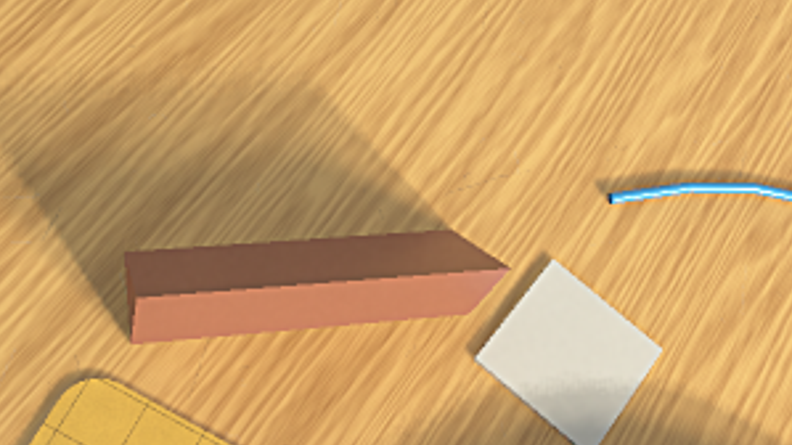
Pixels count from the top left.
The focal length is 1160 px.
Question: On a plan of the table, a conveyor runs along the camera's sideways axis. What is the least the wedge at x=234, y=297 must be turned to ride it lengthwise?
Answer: 10 deg

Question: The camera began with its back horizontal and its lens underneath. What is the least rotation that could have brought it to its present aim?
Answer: 27 deg

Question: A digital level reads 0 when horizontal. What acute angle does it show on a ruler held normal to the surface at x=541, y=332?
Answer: 90 deg

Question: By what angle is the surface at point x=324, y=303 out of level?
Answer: 90 deg

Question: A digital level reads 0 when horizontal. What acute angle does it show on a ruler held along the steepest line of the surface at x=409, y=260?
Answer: 54 deg

